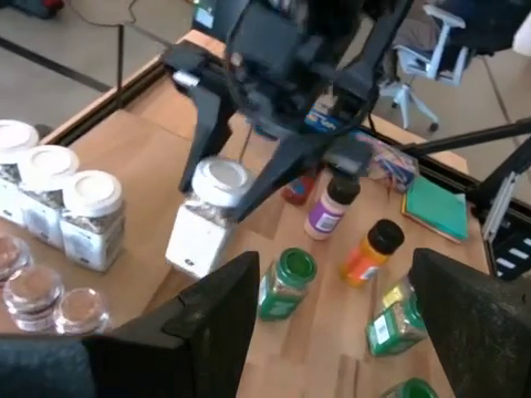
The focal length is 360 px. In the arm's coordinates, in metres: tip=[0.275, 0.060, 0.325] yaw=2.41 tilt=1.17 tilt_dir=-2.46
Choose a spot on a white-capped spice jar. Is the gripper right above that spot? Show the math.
White-capped spice jar: pixel (206, 216)
Spot straight below the gripper: below the image
Error right in the image ≈ -0.040 m
Error up in the image ≈ 0.123 m
Image right, in the arm's axes = (cos(yaw), sin(yaw)) = (cos(2.41), sin(2.41)) = (-0.744, 0.668)
Image up, in the arm's axes = (-sin(yaw), cos(yaw)) = (-0.668, -0.744)
Move = error right × image right + error up × image up = -0.040 × (-0.744, 0.668) + 0.123 × (-0.668, -0.744) = (-0.052, -0.118) m
New position = tip + move = (0.275, 0.060) + (-0.052, -0.118) = (0.223, -0.058) m
Distance to move = √((-0.052)² + (-0.118)²) = 0.129 m
Lined up (within 0.02 m)? 0.129 ≥ 0.02, so no
